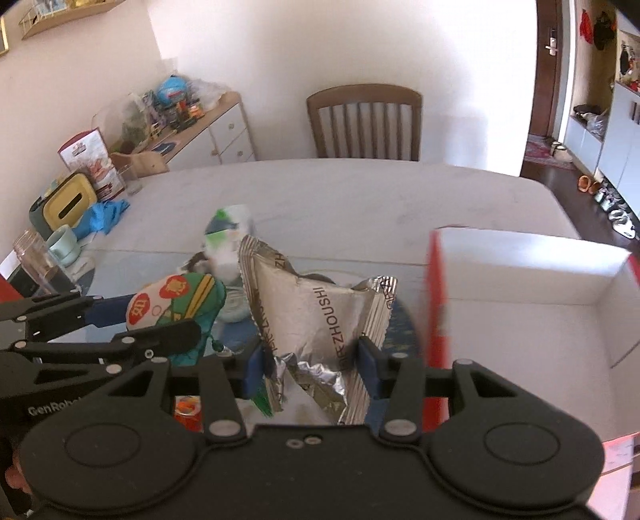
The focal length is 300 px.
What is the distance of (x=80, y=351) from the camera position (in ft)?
0.345

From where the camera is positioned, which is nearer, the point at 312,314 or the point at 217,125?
the point at 312,314

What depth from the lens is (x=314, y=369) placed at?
12.4 centimetres

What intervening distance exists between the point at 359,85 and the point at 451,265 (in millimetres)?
970

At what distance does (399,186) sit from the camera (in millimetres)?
515

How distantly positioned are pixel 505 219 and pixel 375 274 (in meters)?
0.258

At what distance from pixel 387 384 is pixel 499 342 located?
27.4cm

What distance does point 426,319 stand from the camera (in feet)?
0.993

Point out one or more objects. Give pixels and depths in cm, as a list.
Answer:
- foil packet (316, 316): 12.7 cm
- red box (531, 304): 30.9 cm

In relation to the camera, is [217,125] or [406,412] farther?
[217,125]

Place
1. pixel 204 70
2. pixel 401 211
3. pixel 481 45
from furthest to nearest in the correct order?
pixel 204 70
pixel 481 45
pixel 401 211

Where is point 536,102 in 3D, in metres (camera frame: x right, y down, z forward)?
(2.118, -1.634, 1.884)

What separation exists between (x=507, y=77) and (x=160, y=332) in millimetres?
1358

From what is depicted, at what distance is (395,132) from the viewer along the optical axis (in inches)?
42.63

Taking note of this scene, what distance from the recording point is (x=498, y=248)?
270mm

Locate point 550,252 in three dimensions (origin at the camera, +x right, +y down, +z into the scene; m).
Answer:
(0.259, -0.023, 0.252)

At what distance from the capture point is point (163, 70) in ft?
3.357

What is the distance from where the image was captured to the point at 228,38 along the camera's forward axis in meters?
0.922
